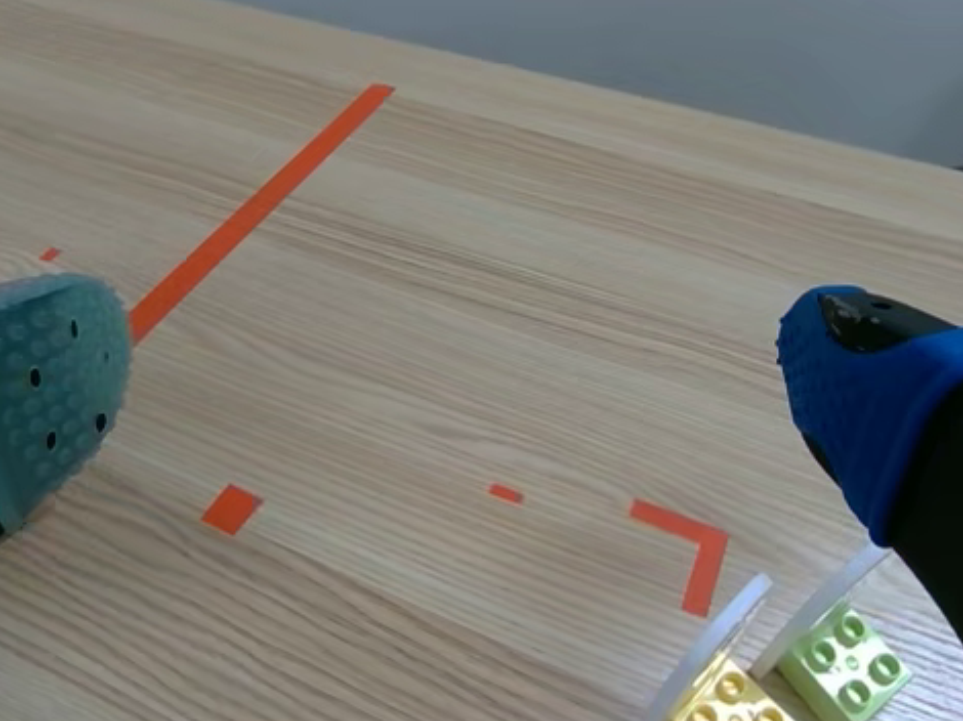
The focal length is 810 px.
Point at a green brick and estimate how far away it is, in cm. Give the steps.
Location: (839, 666)
Opposite edges: (807, 704), (879, 637)
Apparent span = sqrt((879 - 807)**2 + (704 - 637)**2) = 98 px
Actual span ~ 3.6 cm
Distance from the camera = focal length * actual span / apparent span = 810 * 3.6 / 98 = 29.8 cm
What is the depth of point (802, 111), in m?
1.38
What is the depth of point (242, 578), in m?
0.33
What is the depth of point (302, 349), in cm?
41.3
